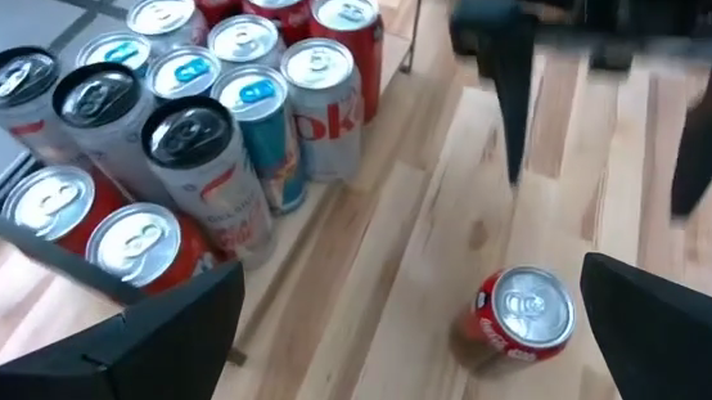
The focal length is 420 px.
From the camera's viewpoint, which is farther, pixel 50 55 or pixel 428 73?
pixel 428 73

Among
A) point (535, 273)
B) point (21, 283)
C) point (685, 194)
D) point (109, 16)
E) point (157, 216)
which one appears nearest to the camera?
point (685, 194)

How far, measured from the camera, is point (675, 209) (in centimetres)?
20.5

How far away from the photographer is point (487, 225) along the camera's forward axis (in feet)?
1.421

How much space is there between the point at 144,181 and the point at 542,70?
0.497m

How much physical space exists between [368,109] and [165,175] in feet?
0.754

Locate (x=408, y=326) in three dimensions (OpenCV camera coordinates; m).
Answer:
(0.048, 0.116, 0.381)

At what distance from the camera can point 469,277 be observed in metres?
0.405

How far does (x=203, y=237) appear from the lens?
29.2 centimetres

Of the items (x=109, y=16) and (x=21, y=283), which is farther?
(x=109, y=16)

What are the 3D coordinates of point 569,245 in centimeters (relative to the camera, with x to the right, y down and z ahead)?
(22.0, 4.6, 42.2)

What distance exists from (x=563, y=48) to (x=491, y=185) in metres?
0.247

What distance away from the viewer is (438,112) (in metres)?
0.510

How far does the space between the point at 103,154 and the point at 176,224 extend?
68 mm

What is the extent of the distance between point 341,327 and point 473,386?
127 millimetres

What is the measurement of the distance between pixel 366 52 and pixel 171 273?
23.1cm

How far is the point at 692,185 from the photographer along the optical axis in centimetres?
19.8

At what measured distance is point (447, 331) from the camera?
379 mm

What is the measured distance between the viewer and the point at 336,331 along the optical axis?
0.380 m

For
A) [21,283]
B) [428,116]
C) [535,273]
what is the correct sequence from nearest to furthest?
[535,273] → [21,283] → [428,116]

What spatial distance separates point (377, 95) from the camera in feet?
1.365

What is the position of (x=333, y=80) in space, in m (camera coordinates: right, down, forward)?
(-0.016, -0.087, 0.307)

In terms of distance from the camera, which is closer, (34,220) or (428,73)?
(34,220)
